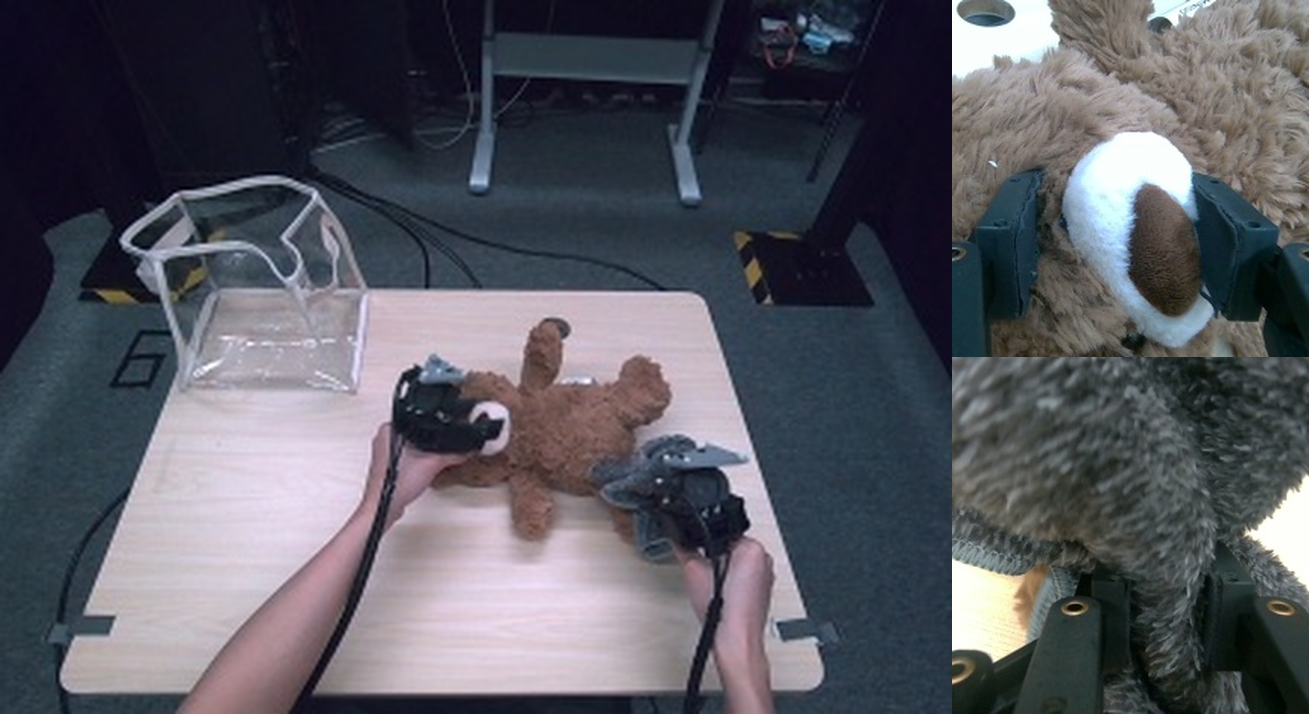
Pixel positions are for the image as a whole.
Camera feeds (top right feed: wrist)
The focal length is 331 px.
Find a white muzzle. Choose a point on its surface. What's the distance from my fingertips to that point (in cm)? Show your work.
Where the fingertips would meet: at (1110, 204), depth ≈ 11.4 cm
White muzzle: at (1118, 182), depth ≈ 9.5 cm
Forward = object depth − fingertip depth = 9.5 − 11.4 = -1.9 cm
Right of the fingertips ≈ 0.1 cm
Down from the fingertips ≈ -0.7 cm
Straight-line distance = √(forward² + right² + down²) = √((-1.9)² + 0.1² + (-0.7)²) = 2.0 cm
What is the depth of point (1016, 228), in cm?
7.7
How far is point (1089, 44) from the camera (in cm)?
16.4
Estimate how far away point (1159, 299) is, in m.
0.091
